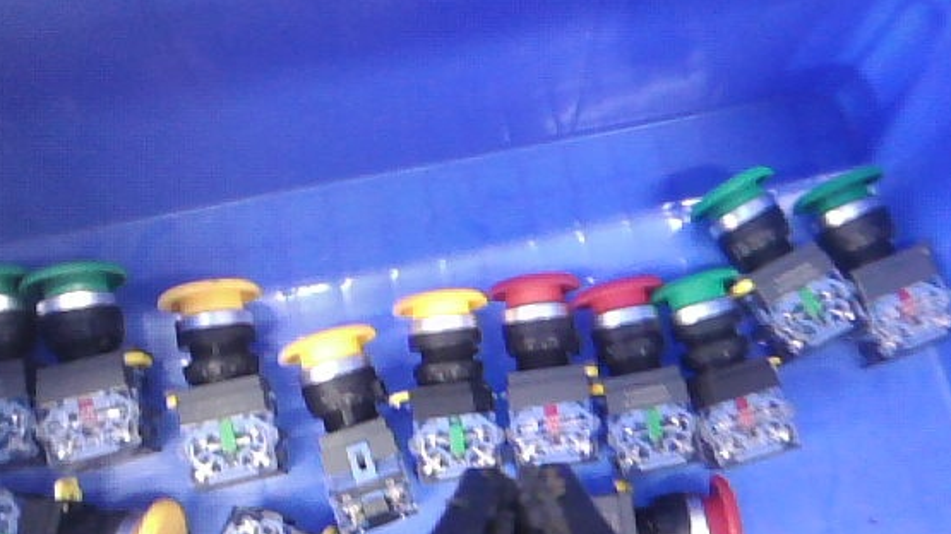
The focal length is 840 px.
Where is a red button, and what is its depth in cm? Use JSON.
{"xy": [535, 288], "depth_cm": 33.3}
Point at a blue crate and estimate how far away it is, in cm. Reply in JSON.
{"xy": [352, 134], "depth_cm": 34.2}
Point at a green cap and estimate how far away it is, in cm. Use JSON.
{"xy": [855, 182], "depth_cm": 34.4}
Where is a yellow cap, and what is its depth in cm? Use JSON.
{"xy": [215, 293], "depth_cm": 32.3}
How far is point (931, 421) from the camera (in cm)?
35.6
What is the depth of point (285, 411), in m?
0.339
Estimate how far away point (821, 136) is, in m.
0.383
